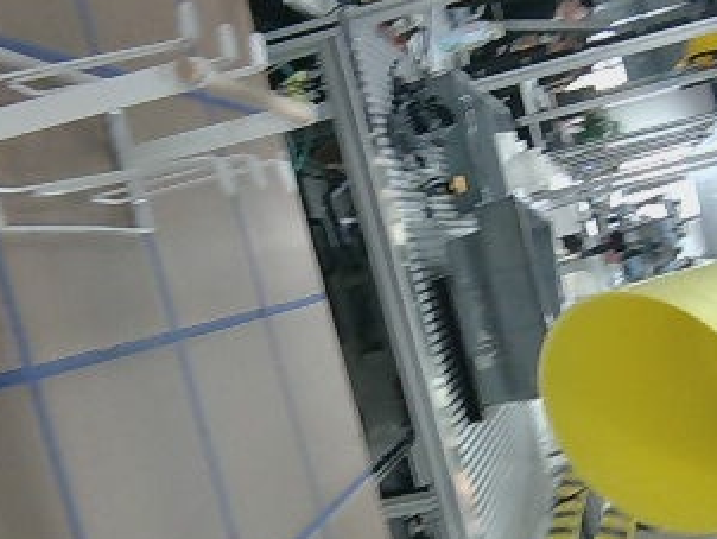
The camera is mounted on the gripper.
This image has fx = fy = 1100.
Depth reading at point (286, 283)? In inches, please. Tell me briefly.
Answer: 51.2 inches or so.
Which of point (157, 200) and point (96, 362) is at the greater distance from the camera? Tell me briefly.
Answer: That would be point (157, 200).
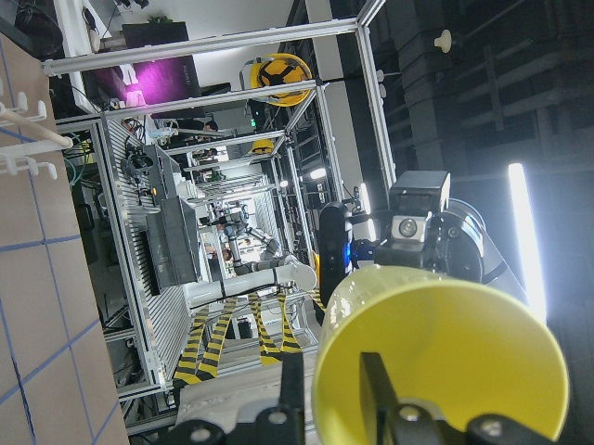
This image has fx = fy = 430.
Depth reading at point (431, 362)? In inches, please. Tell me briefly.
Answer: 7.8 inches or so.
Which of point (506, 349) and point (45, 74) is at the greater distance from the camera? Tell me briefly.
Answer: That would be point (45, 74).
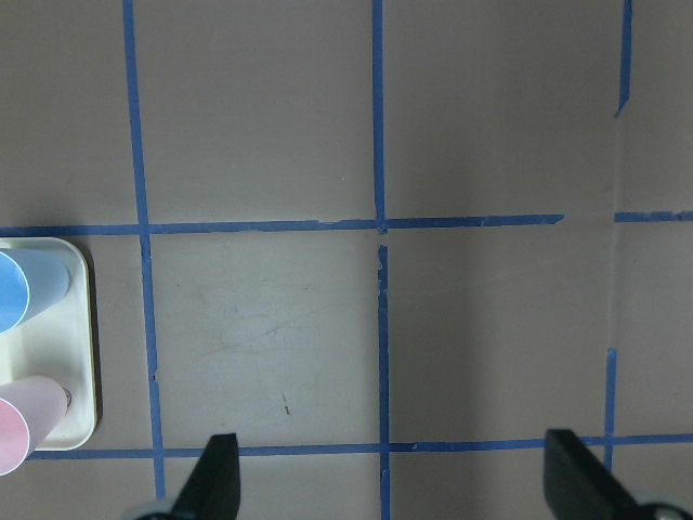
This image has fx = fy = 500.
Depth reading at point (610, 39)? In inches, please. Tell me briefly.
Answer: 19.3 inches or so.
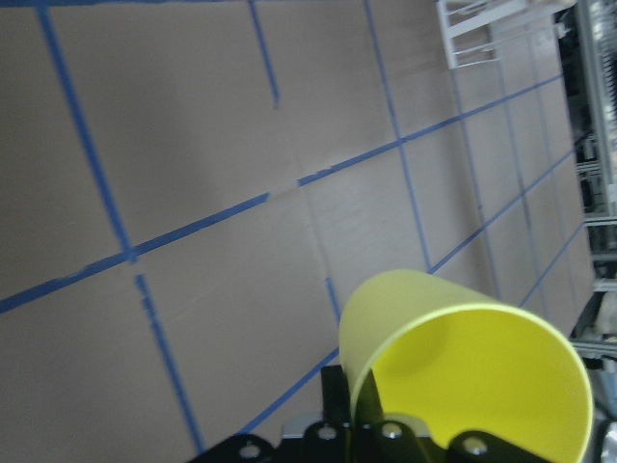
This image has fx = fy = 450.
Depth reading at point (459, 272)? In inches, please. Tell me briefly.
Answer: 34.7 inches or so.
